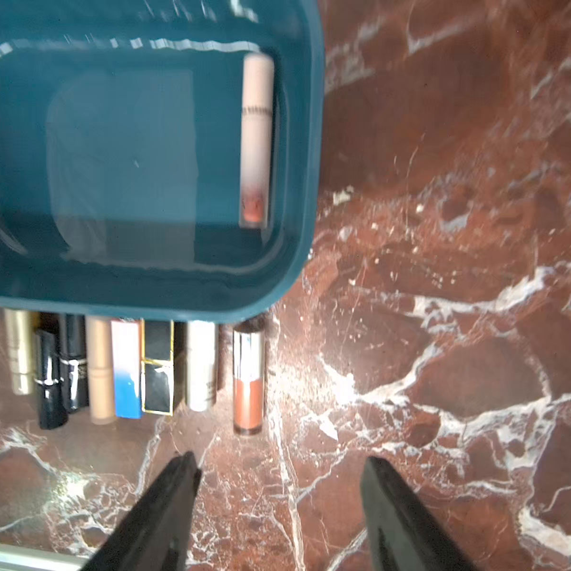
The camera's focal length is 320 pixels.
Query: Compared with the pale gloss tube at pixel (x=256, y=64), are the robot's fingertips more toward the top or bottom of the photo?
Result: The robot's fingertips are nearer the bottom of the photo than the pale gloss tube at pixel (x=256, y=64).
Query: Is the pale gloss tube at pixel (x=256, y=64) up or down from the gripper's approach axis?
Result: It's up.
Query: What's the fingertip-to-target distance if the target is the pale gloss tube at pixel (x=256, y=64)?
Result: Close to 19.3 cm.
